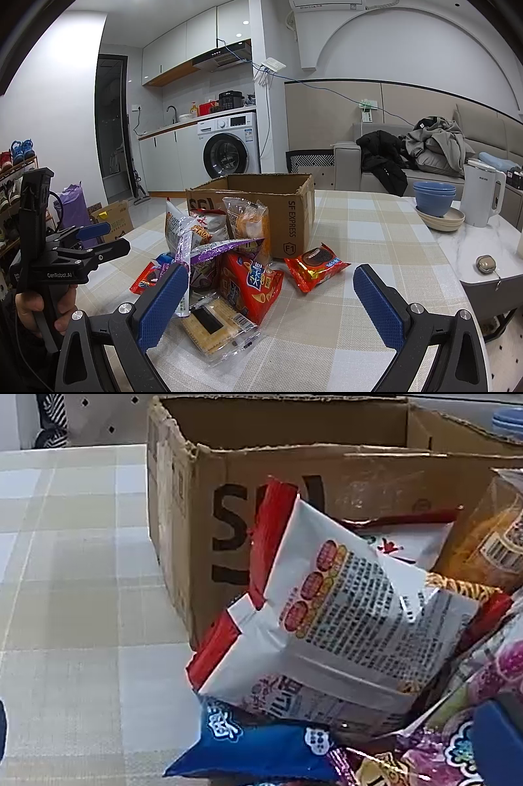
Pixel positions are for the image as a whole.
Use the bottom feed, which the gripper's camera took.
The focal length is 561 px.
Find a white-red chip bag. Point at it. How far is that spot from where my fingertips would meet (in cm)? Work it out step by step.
Where the fingertips would meet: at (236, 676), depth: about 13.1 cm
White-red chip bag: at (345, 624), depth: about 19.2 cm
Ahead = object depth - fingertip depth = 19.2 - 13.1 = 6.1 cm
Right of the fingertips: about 3.8 cm
Down from the fingertips: about -0.2 cm
Distance = sqrt(ahead^2 + right^2 + down^2) = sqrt(6.1^2 + 3.8^2 + (-0.2)^2) = 7.2 cm
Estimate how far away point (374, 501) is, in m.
0.283
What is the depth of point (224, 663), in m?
0.208
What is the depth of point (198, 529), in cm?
26.3
